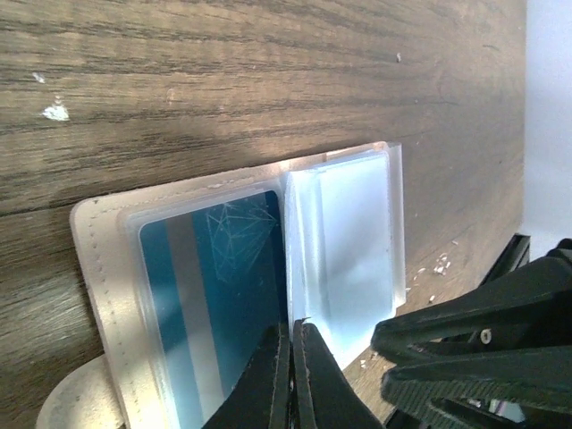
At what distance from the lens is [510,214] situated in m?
0.494

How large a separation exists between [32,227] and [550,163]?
68.0cm

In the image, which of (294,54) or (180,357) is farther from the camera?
(294,54)

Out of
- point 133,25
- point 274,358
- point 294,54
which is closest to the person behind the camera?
point 274,358

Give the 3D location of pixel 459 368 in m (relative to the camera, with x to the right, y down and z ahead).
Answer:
(0.054, 0.048, 0.110)

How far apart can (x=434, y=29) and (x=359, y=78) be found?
11.9cm

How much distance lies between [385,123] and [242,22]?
0.360 ft

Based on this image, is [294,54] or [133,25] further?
[294,54]

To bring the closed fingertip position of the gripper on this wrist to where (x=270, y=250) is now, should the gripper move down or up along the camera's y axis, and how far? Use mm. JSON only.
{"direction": "up", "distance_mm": 22}

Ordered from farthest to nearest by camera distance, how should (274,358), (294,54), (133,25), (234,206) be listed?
(294,54) > (234,206) > (133,25) > (274,358)

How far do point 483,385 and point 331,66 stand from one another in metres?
0.139

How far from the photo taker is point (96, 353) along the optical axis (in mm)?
92

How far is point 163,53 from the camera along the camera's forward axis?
10.1cm

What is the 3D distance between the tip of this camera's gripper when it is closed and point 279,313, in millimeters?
40

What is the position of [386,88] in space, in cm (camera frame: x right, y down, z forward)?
(5.6, -7.5, 20.3)

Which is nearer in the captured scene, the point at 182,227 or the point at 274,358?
the point at 274,358

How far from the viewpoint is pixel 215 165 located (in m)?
0.117

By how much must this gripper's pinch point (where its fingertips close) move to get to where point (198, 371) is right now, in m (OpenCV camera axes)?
(-0.029, 0.013, 0.014)

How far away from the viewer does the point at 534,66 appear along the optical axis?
524 millimetres

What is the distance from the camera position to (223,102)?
11.8 cm

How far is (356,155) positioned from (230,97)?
0.265 feet

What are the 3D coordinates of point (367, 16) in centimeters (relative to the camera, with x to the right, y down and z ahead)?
(4.1, -10.7, 18.4)

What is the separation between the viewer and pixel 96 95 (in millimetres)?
89

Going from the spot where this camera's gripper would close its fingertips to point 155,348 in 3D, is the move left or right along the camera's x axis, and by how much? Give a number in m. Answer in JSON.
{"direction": "left", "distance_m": 0.039}

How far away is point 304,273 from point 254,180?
0.046 meters

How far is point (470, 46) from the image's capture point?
12.44 inches

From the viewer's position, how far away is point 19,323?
0.259 ft
